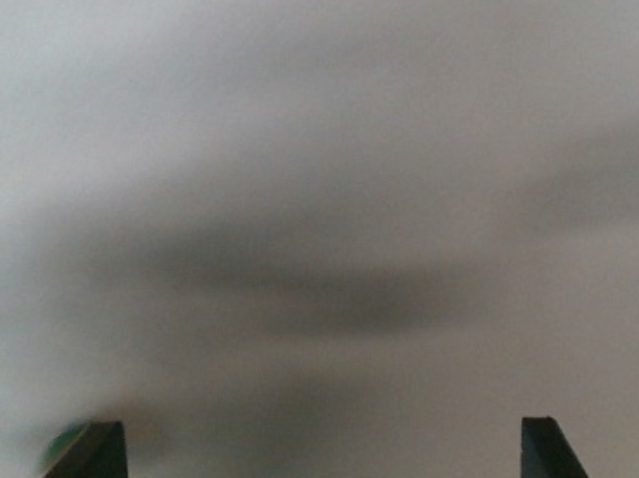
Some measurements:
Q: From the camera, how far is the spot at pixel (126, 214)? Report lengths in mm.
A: 306 mm
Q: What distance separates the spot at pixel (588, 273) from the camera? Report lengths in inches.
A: 9.6 in
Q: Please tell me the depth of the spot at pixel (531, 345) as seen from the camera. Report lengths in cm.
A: 26.7 cm
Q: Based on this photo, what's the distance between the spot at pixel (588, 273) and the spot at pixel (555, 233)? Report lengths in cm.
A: 2.0 cm
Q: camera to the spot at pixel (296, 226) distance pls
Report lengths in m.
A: 0.280 m
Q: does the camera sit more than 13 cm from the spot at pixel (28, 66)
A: yes
